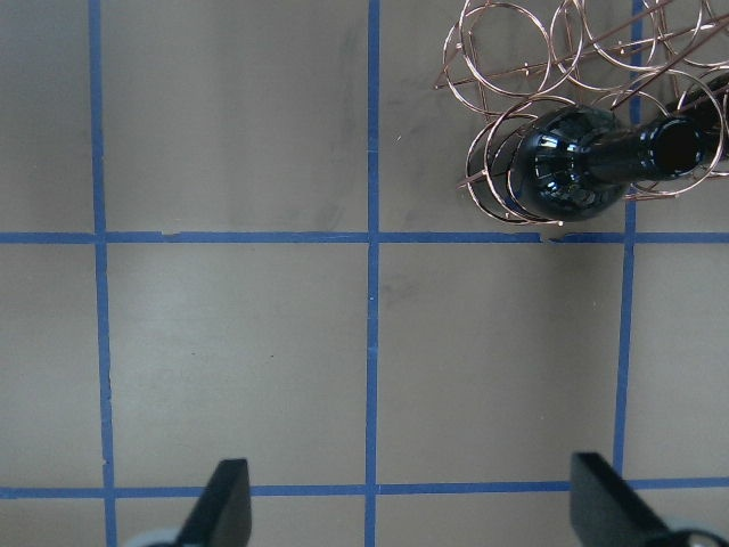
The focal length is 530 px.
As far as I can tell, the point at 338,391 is 49 cm from the camera.
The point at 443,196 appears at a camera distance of 48 cm.
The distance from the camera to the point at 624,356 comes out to 50 cm.
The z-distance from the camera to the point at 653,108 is 48 cm.
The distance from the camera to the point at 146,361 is 48 cm.
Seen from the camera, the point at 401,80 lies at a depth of 47 cm.
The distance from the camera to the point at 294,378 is 49 cm.
